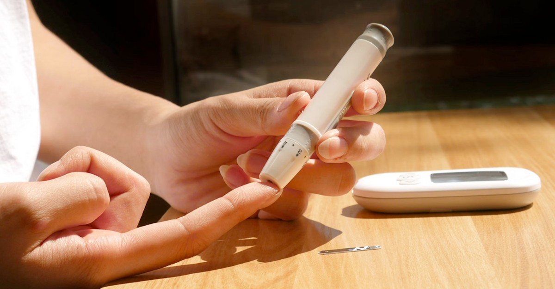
From end to end, how long is the white glucose meter seen at (447,191) (centimetres)? Just the number. 10.1
For my lab report, what is the width of the lancing device seen at (327,105) (centimetres)? Just the number. 1.7
What is the true length of the lancing device seen at (327,105), not its size in pixels (centimetres)? Just the number. 9.5
